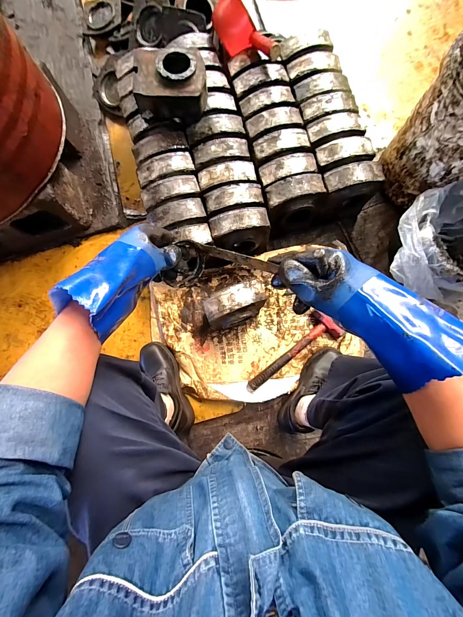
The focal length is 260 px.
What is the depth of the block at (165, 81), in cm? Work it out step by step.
Opposite edges: (189, 48), (188, 124)
True size ≈ 20.6 cm
Size in the image = √((189 - 188)² + (124 - 48)²) = 76 px
Distance = focal length × true size / size in the image = 260 × 20.6 / 76 = 70.5 cm
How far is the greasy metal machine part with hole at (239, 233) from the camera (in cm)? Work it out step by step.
Opposite edges: (209, 227), (270, 227)
True size ≈ 17.1 cm
Size in the image = 270 - 209 = 61 px
Distance = focal length × true size / size in the image = 260 × 17.1 / 61 = 72.9 cm
